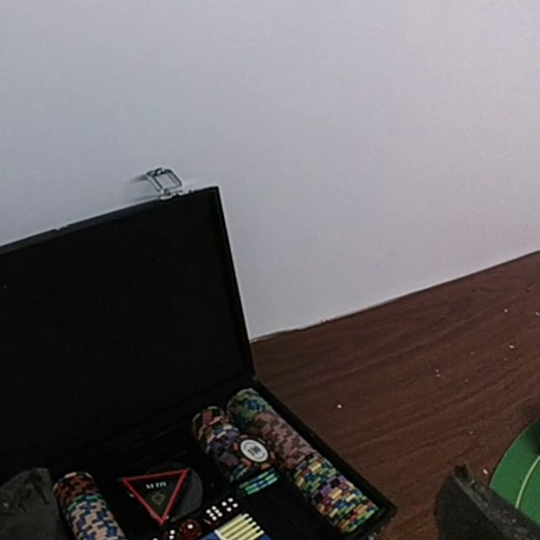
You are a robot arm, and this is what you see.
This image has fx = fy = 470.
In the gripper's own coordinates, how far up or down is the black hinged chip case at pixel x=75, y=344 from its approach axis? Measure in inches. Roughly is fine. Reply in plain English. You'd move 5 inches down.
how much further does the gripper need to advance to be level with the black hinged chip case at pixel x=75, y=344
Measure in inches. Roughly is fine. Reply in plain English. Looks like 10 inches.
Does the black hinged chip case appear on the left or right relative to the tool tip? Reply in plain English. Left, that's it.
